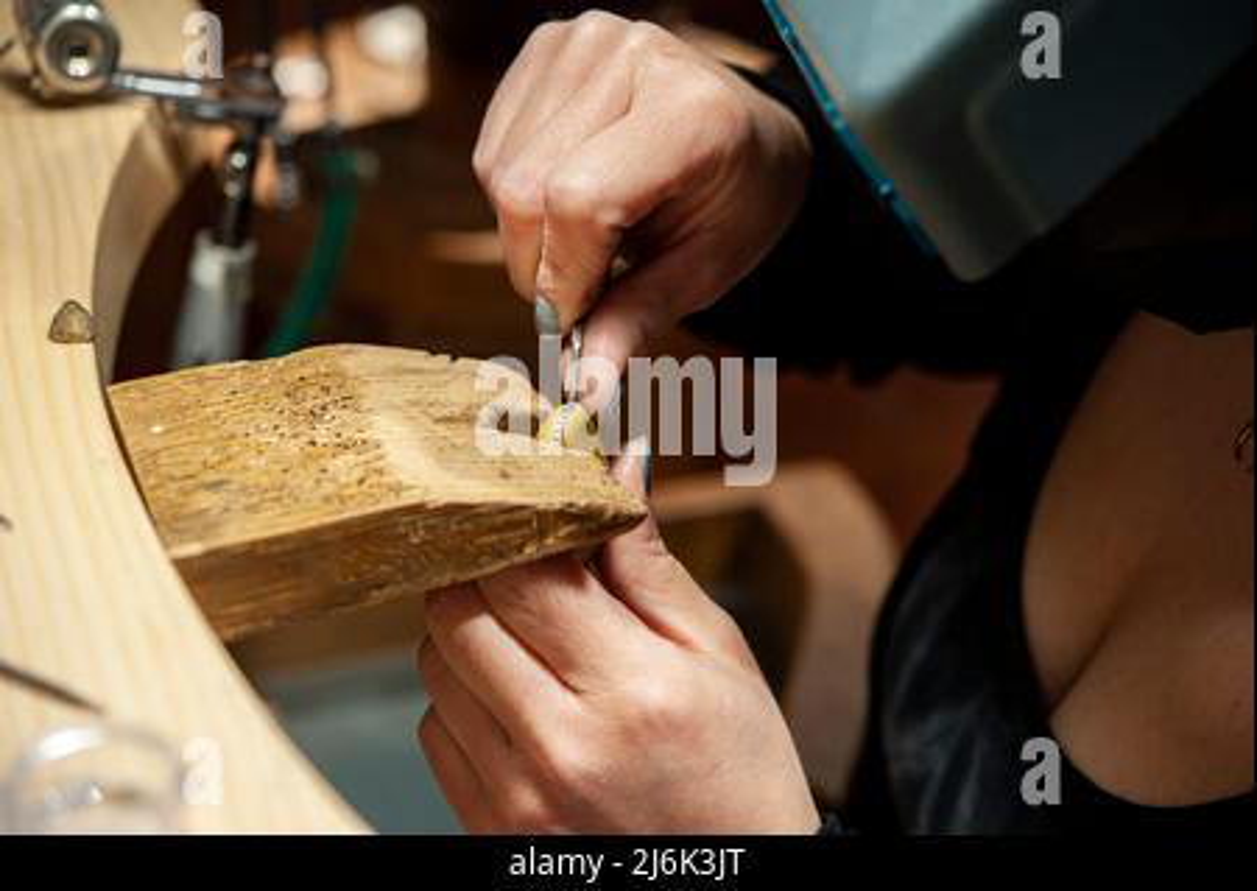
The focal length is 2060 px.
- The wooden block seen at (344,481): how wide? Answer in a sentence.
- Edge to edge, the wooden block seen at (344,481) spans 65 mm.
